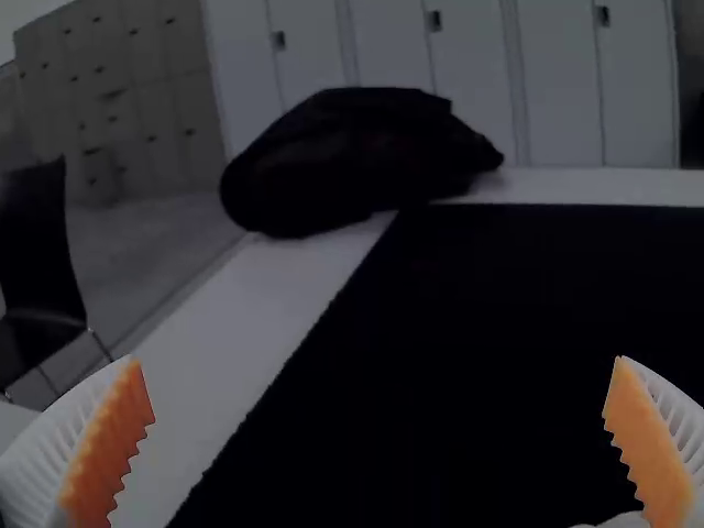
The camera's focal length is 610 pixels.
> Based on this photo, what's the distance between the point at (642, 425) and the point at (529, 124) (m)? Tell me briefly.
Estimated: 3.6 meters.
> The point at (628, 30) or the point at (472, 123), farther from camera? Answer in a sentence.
It would be the point at (472, 123).
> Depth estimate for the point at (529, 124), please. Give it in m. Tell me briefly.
3.5 meters, roughly.
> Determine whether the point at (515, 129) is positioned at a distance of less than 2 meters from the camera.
Nope
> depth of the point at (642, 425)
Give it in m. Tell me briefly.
Estimated at 0.1 meters.
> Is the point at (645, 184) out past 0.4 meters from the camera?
Yep
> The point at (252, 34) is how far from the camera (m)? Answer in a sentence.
The camera is 3.6 meters from the point at (252, 34).
